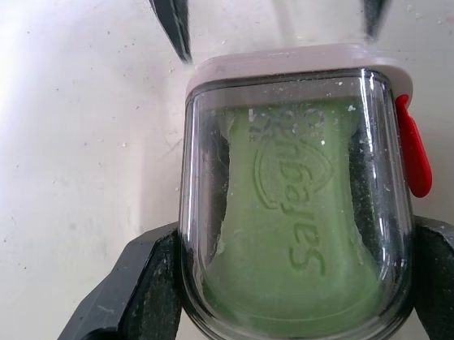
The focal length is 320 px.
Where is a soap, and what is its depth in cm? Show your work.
Location: (291, 271)
Edge pixels: (277, 104), (297, 338)
Apparent span = sqrt((297 - 277)^2 + (338 - 104)^2) = 235 px
Real span: about 6.1 cm
Depth = focal length * real span / apparent span = 320 * 6.1 / 235 = 8.3 cm
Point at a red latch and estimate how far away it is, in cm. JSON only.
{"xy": [419, 174], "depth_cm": 8.7}
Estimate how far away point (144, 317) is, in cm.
6.5
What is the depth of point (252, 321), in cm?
7.6
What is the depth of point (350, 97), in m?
0.088
